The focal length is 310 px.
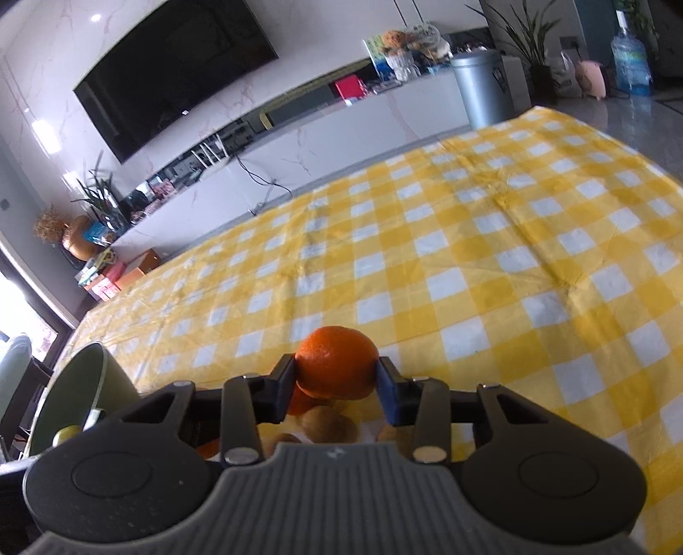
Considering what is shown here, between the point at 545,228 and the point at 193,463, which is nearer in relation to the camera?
the point at 193,463

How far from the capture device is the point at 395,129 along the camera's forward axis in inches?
57.02

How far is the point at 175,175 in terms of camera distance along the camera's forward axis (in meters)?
1.817

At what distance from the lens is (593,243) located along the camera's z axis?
0.196m

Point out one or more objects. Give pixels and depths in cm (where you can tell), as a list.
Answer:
- colander [81, 393]: 29.6 cm
- television [171, 68]: 126.9 cm
- pale green fruit [66, 434]

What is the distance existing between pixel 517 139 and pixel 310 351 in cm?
40.6

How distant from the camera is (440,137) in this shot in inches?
55.08

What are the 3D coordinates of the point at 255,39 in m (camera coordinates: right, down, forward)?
(-0.410, -1.259, 1.224)

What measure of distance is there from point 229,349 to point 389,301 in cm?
16.2

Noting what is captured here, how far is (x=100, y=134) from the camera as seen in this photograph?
1.435 meters

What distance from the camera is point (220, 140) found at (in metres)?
1.643

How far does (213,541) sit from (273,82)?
1.880 metres

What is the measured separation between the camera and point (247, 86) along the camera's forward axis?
1476 millimetres

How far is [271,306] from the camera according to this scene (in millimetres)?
320

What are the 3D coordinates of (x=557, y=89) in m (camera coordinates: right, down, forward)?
(1.239, -1.111, 1.212)

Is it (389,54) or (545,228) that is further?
(389,54)

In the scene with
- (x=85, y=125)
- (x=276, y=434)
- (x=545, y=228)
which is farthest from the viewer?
(x=85, y=125)

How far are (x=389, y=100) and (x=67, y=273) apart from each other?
2815 millimetres
